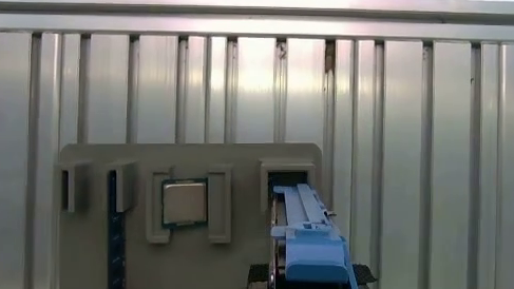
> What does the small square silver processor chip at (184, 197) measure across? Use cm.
3.2 cm wide.
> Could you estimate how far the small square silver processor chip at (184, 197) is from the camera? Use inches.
Looks like 12.6 in.
